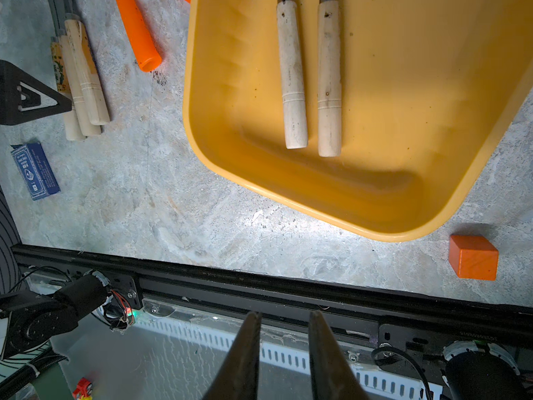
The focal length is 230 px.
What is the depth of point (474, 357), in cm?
24.4
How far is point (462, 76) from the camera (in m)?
0.198
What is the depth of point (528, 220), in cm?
21.5
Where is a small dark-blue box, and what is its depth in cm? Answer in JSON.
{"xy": [36, 170], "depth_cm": 41.3}
